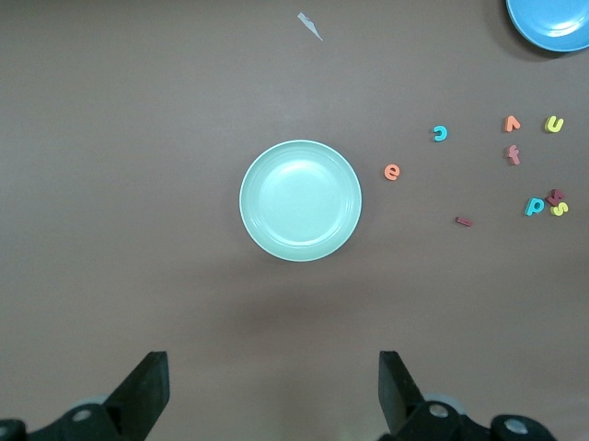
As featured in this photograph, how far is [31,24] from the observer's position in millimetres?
555

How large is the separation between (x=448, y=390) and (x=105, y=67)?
2.688 ft

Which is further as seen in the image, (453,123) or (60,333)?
(60,333)

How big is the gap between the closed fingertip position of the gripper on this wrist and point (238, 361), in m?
0.521

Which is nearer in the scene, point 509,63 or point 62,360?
point 509,63

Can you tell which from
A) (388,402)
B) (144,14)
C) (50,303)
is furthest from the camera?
(50,303)

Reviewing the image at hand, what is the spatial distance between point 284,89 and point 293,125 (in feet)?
0.191

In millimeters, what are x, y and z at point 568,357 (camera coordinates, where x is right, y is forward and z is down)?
(501, 654, 247)

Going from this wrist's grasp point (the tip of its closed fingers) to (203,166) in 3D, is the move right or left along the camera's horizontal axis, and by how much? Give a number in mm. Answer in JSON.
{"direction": "left", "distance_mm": 145}

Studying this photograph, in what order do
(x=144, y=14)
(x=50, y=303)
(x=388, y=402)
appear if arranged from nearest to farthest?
(x=388, y=402) → (x=144, y=14) → (x=50, y=303)

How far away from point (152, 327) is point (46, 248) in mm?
225

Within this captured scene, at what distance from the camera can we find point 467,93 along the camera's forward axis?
1.914ft

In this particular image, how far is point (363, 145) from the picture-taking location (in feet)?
1.943

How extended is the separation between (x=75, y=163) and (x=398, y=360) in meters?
0.624

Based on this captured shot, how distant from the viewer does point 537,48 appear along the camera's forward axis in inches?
22.65

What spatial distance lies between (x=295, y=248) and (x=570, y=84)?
1.734 ft

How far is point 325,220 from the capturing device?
60.1 centimetres

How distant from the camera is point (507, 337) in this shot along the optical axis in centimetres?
64.6

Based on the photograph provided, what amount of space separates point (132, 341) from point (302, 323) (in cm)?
30.4

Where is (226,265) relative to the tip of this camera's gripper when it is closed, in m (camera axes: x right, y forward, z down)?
(-0.111, 0.452, 0.009)

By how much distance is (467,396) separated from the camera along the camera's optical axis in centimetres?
66.1

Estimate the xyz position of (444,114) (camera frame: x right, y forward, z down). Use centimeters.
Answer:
(24.3, 58.7, -18.3)

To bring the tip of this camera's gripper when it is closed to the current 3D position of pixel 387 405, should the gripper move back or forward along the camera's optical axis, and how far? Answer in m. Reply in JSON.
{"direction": "back", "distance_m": 0.029}

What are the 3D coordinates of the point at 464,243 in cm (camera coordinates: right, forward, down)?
(29.1, 62.0, 3.2)

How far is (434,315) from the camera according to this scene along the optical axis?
2.091ft

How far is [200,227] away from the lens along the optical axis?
0.606 m

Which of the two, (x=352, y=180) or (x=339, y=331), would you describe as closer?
(x=352, y=180)
